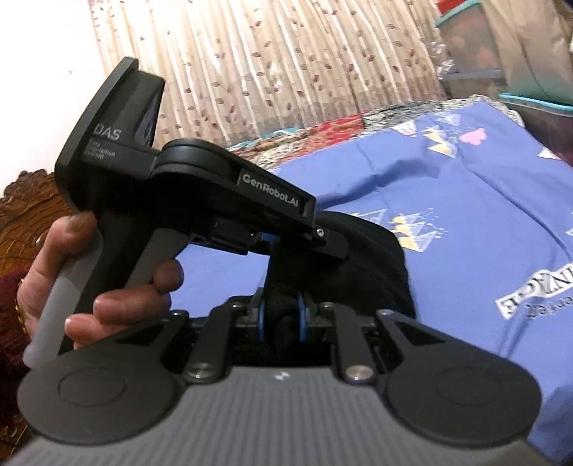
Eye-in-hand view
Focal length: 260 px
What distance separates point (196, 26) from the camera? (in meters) 1.206
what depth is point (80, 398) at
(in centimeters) 3.7
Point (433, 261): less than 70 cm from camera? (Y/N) Y
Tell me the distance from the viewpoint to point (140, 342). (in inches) 2.7
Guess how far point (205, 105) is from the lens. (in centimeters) 144.4
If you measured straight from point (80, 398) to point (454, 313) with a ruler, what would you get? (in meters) 0.323
